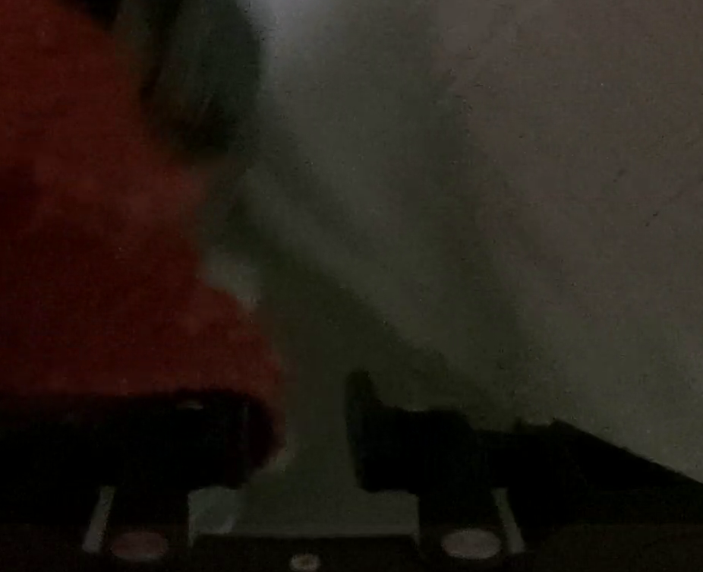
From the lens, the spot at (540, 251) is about 28.1 centimeters away.
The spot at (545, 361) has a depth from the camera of 29.3 centimeters.
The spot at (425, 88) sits 30.9 centimeters from the camera.
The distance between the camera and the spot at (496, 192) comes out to 29.2 centimeters.
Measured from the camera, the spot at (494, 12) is 26.9 centimeters away.
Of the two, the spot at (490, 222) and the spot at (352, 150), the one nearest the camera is the spot at (490, 222).
